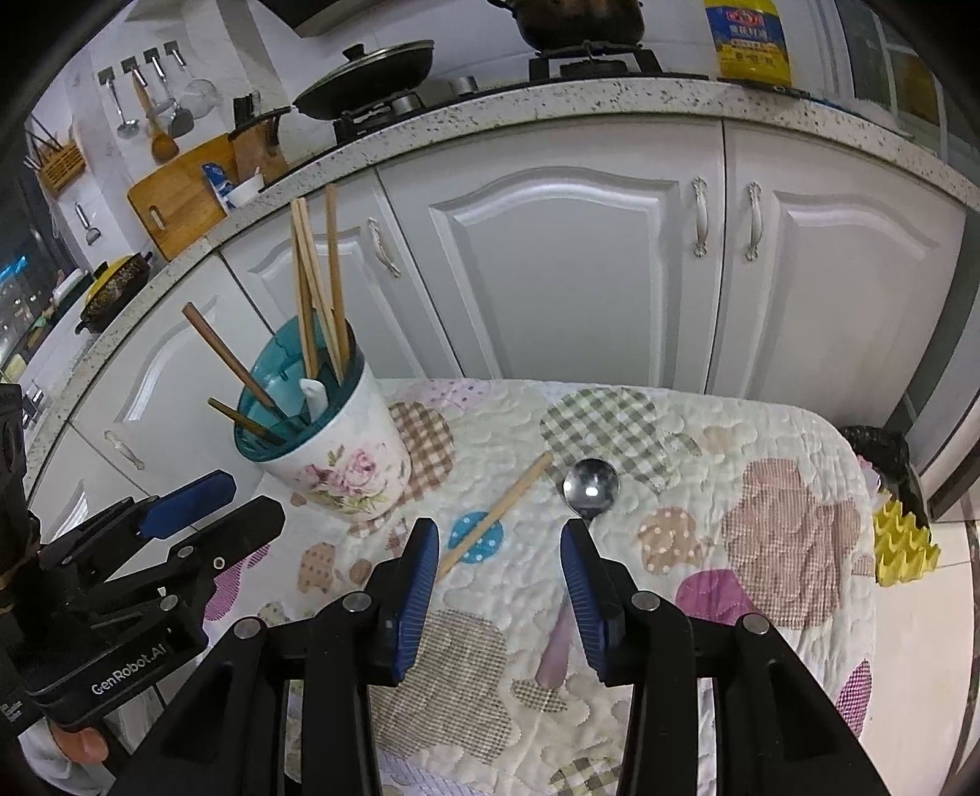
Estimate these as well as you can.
Planning a pinch grasp: is the metal spoon at [590, 487] narrower than the 0.023 m finger gap?
A) No B) Yes
A
Which one is farther, camera-wise: the metal spoon at [590, 487] or the chopstick at [542, 463]?
A) the chopstick B) the metal spoon
A
What's the depth to the patterned quilted cloth at [743, 507]?
A) 0.222 m B) 0.144 m
A
